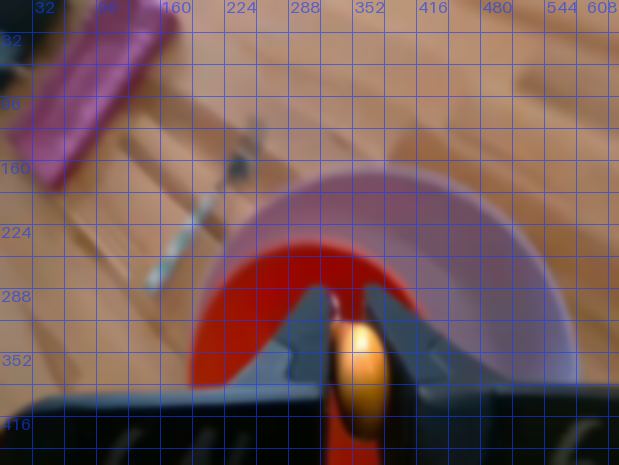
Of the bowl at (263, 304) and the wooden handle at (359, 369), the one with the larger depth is the bowl.
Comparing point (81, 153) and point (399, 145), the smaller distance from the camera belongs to point (399, 145).
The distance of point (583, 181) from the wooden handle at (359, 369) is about 26.3 cm.
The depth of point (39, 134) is 47.9 cm.
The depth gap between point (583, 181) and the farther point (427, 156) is 4.2 cm.
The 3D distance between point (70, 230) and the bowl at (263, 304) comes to 28.8 cm.
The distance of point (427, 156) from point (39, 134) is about 43.6 cm.
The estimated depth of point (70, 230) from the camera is 44.1 cm.
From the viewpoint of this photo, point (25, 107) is 50.0 cm away.
